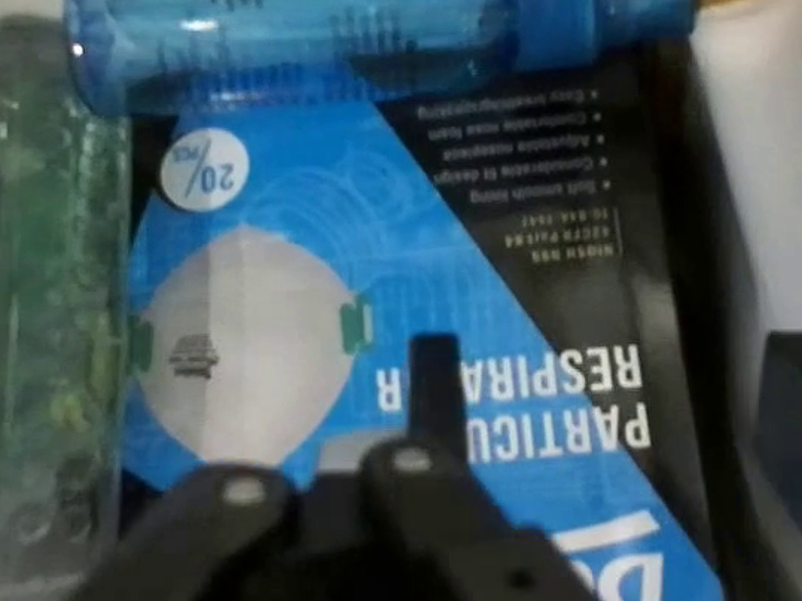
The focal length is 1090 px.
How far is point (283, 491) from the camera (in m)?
0.118
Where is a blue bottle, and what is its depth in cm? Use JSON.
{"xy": [405, 14], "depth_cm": 20.9}
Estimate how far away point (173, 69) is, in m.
0.209
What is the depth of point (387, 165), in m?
0.249
